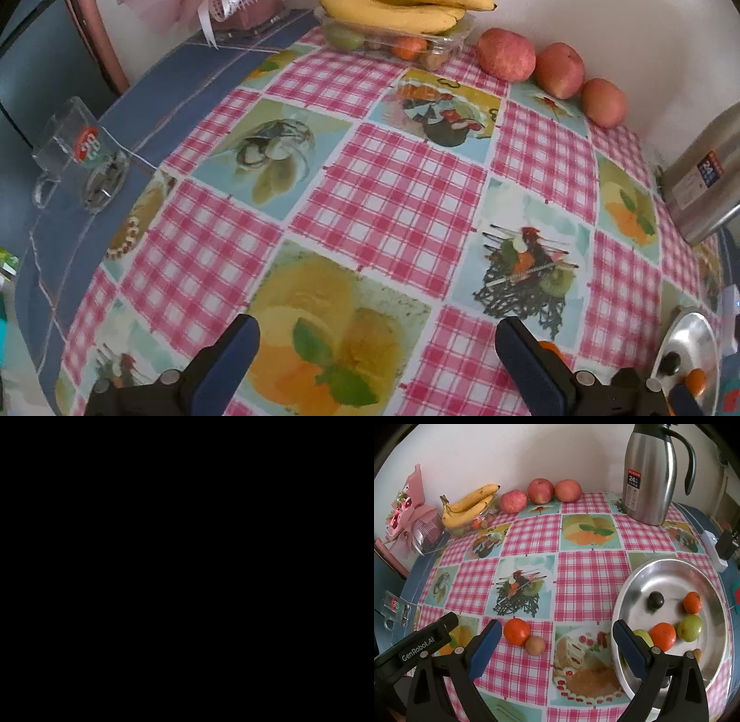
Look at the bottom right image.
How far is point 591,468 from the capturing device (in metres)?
0.297

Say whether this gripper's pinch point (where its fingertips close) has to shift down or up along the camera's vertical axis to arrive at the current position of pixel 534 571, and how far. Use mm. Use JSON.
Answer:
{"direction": "up", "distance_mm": 55}

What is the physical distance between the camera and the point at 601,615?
0.184 metres

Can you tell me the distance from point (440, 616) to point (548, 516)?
1.140 ft

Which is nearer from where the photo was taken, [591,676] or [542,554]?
[591,676]

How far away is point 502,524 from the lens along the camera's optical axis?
340 mm

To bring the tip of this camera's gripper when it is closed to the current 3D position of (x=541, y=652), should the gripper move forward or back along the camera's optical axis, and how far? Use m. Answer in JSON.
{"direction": "forward", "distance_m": 0.030}

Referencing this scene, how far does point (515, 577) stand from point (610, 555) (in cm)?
17.3

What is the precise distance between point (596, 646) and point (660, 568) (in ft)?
0.505

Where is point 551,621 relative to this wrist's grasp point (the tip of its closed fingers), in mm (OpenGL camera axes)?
(-8, -20, -63)

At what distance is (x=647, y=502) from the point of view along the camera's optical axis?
0.712 feet

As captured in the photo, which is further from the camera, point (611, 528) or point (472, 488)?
point (472, 488)

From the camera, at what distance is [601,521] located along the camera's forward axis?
0.277 metres

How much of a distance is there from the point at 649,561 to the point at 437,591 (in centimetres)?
46.3

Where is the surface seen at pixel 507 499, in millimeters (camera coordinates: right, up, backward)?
(-133, 221, -316)

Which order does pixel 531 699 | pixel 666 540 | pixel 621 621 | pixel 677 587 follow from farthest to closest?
pixel 666 540, pixel 677 587, pixel 531 699, pixel 621 621

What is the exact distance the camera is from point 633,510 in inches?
10.18

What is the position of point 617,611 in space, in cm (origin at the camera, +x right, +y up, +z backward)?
(7.1, -3.5, -15.1)

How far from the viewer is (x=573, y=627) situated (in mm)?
182

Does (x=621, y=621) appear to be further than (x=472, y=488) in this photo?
No

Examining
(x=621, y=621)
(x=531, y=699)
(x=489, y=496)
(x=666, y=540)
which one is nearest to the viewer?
(x=621, y=621)

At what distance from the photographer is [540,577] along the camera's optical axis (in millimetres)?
232

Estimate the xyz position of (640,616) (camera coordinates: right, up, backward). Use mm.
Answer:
(118, -49, -170)

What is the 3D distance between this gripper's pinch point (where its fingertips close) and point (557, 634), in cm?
6.3

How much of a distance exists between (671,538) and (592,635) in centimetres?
27.3

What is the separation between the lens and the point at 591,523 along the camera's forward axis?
0.908 feet

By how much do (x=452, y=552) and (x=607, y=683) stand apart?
1.541 feet
